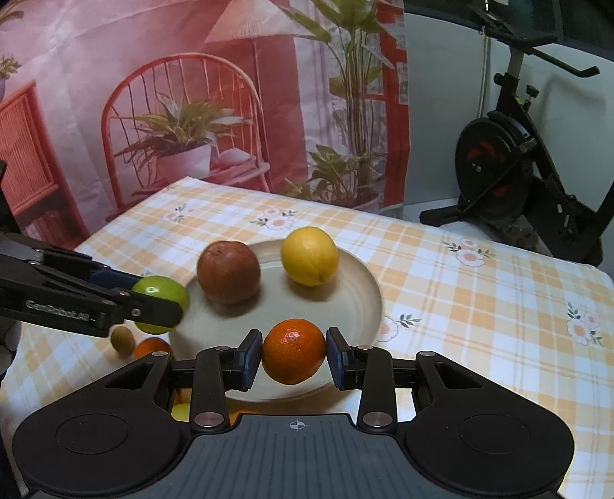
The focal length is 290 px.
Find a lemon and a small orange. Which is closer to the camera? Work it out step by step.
Lemon: at (310, 253), depth ≈ 26.7 cm
Small orange: at (295, 345), depth ≈ 13.1 cm
Depths: 13.1 < 26.7
Closer: small orange
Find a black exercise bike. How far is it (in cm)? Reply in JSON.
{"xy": [499, 147], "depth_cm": 84.6}
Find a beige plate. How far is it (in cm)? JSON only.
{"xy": [348, 304], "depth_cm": 26.8}
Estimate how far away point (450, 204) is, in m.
1.35
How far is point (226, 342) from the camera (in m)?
0.25
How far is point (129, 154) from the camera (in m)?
0.57
